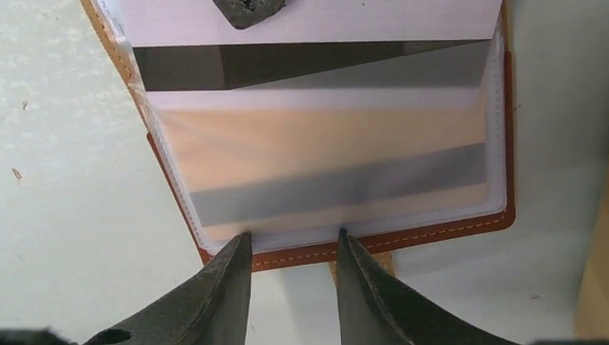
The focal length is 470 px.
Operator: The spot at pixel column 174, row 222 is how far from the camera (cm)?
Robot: 15.7 cm
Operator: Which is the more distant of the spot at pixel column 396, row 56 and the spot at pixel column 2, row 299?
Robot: the spot at pixel column 2, row 299
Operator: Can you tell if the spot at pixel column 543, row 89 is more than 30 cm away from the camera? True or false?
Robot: false
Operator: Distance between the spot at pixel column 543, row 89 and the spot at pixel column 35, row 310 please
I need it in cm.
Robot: 19.4 cm
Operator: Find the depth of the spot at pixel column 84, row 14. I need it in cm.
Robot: 12.5 cm
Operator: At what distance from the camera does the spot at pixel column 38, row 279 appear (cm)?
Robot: 17.0 cm
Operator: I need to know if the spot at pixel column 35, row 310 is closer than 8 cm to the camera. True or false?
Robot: false
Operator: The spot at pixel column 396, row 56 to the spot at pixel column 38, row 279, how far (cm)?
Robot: 14.9 cm
